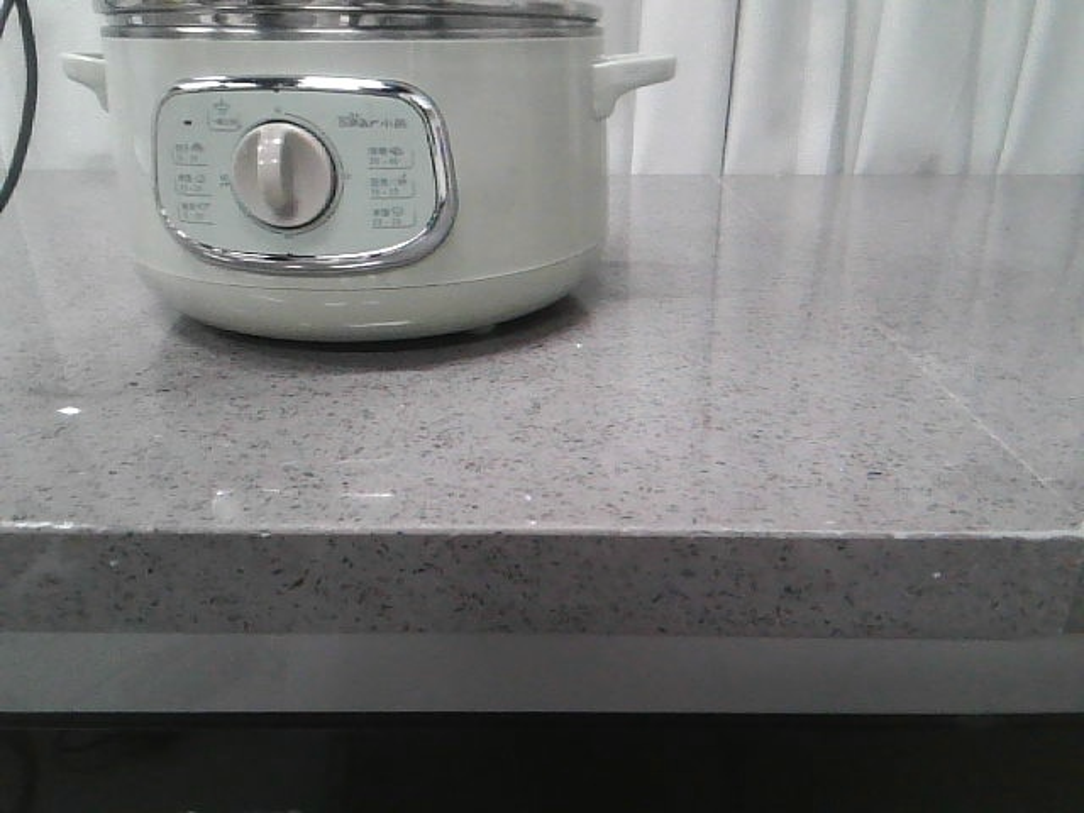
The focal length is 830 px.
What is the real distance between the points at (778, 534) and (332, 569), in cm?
13.6
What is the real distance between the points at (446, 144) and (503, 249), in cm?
5.0
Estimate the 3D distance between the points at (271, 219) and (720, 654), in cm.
23.3
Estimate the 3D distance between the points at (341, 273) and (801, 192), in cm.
63.8
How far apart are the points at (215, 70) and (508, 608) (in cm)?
23.1
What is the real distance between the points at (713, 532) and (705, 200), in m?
0.648
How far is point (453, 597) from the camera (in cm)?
26.0
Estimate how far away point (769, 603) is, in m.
0.260
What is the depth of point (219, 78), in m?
0.319
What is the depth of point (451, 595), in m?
0.260
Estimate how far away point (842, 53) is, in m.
0.814
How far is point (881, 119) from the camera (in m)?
0.807
